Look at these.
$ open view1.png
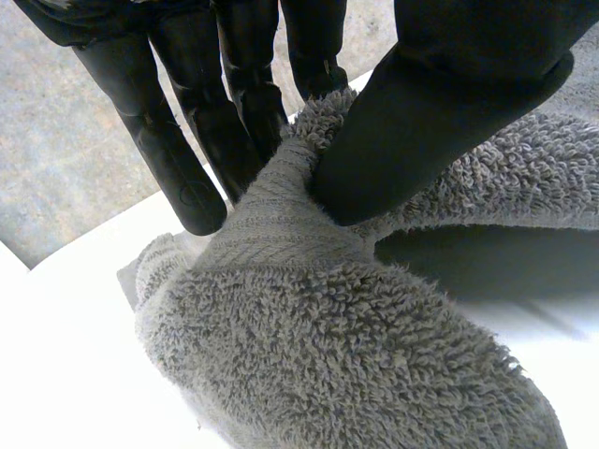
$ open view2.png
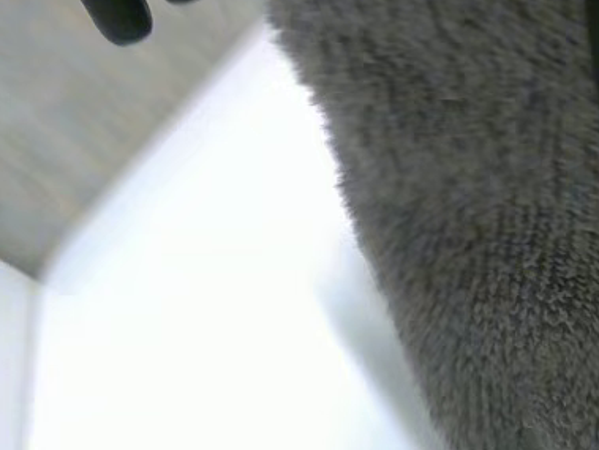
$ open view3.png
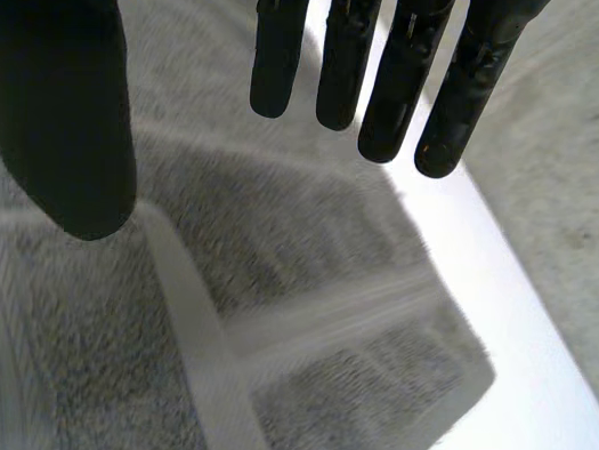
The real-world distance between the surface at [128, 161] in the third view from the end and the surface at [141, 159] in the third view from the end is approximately 0.8 inches.
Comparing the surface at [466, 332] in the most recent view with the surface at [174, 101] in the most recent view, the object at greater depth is the surface at [466, 332] in the most recent view.
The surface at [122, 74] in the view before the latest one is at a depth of 26.6 inches.
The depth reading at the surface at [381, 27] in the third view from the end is 28.7 inches.
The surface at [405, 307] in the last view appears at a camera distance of 13.3 inches.
